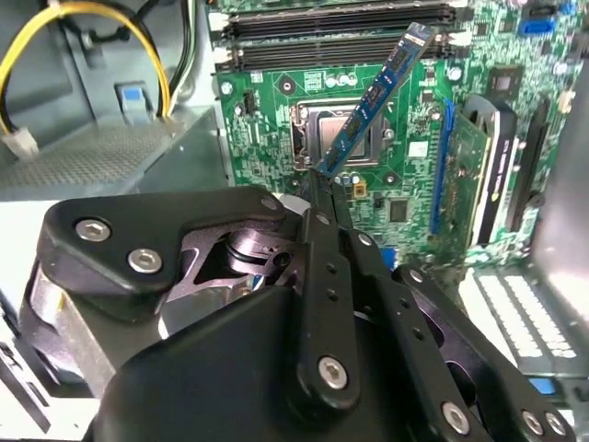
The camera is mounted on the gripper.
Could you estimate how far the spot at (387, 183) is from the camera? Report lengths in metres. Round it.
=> ~0.29 metres
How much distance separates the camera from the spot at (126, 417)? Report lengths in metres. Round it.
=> ~0.05 metres
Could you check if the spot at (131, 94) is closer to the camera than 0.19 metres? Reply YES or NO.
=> NO
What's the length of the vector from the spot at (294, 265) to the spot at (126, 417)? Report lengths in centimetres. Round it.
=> ~6 centimetres
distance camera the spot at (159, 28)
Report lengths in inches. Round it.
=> ~10 inches
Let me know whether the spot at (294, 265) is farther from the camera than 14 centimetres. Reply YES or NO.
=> NO
